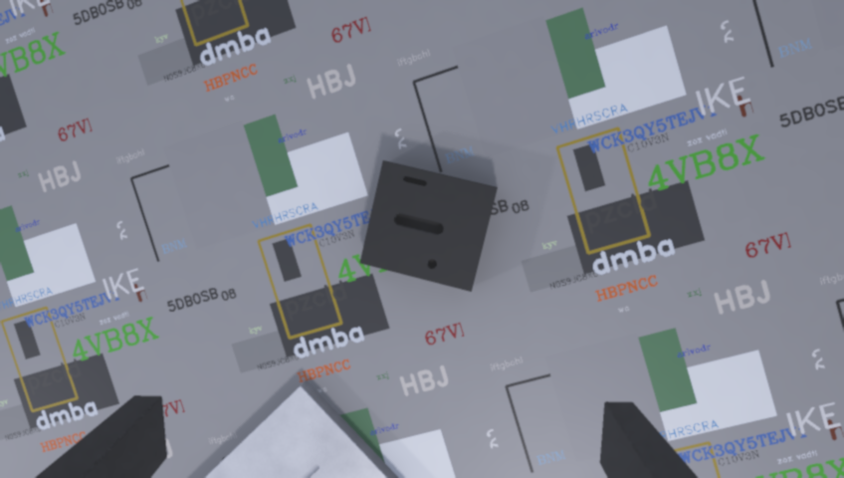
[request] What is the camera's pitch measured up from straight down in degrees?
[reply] around 8 degrees
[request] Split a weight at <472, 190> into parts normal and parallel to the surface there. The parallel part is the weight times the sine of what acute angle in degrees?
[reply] around 0 degrees
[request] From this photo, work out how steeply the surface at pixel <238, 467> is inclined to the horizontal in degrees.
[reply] around 0 degrees
